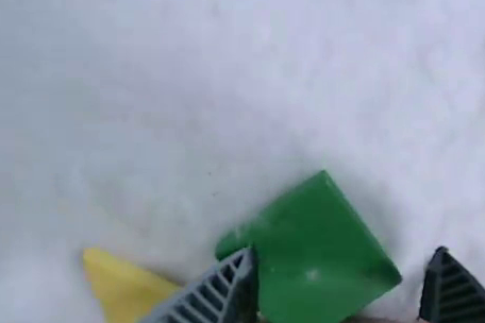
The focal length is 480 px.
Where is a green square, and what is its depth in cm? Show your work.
Location: (323, 265)
Opposite edges: (267, 206), (345, 317)
Size in the image = √((345 - 267)² + (317 - 206)²) = 136 px
True size ≈ 3.6 cm
Depth = focal length · true size / size in the image = 480 · 3.6 / 136 = 12.7 cm
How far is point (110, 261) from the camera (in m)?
0.126
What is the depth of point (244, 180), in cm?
12.6
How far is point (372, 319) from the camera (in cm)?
13.7
